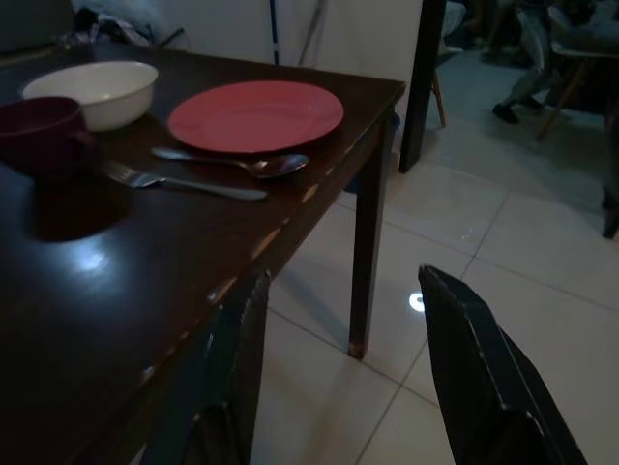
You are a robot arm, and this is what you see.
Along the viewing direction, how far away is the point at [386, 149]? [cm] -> The z-distance from the camera to the point at [386, 149] is 60.7 centimeters.
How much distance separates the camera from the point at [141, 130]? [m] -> Relative to the camera, the point at [141, 130] sits at a depth of 0.467 meters.
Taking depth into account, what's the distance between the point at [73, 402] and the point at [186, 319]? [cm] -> The distance separating the point at [73, 402] and the point at [186, 319] is roughly 7.0 centimeters.
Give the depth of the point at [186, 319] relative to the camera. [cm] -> The distance from the camera to the point at [186, 319] is 24.3 centimeters.
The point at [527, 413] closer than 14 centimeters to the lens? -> yes
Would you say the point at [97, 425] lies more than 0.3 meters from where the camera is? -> no
